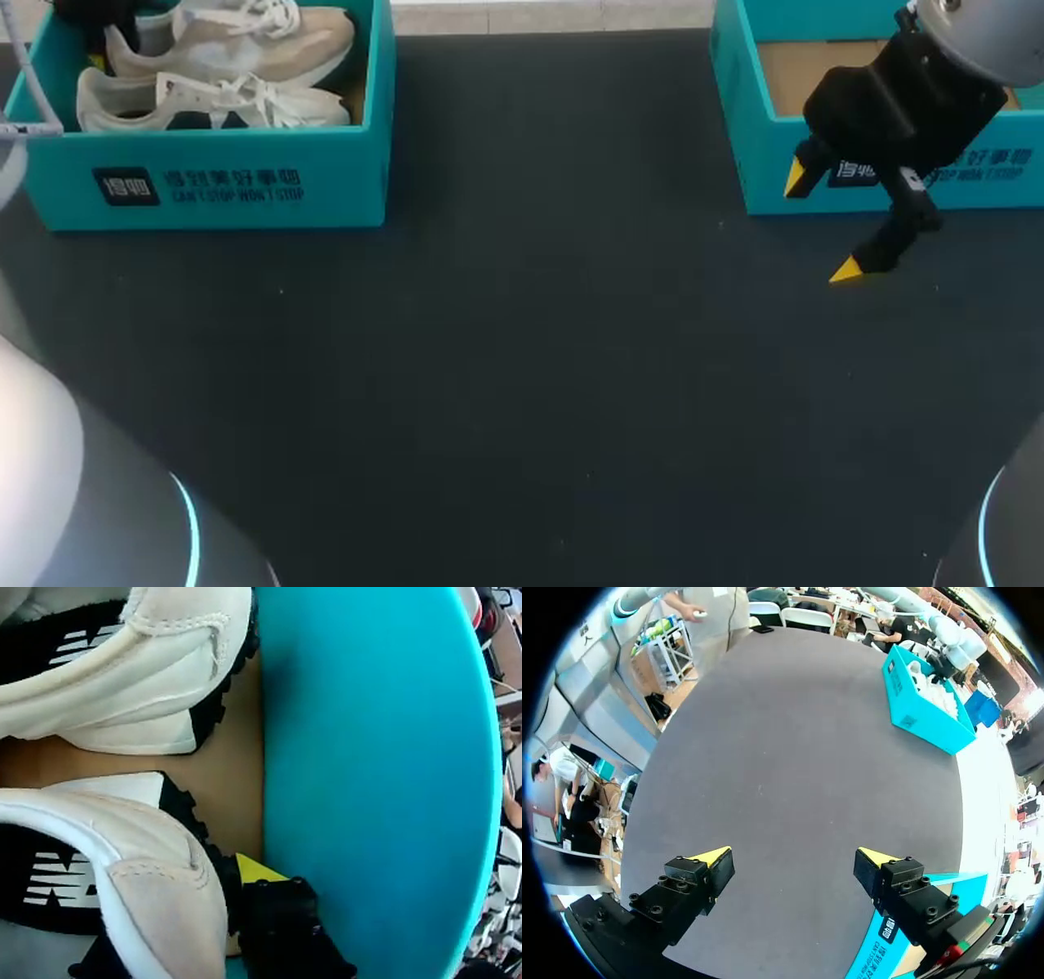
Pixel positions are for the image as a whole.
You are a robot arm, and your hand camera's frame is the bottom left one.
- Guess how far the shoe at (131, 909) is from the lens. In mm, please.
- 49 millimeters
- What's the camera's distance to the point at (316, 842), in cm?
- 11 centimeters
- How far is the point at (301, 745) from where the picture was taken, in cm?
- 12 centimeters
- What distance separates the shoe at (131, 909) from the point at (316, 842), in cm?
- 8 centimeters
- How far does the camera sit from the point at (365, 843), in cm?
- 8 centimeters
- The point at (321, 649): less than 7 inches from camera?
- yep
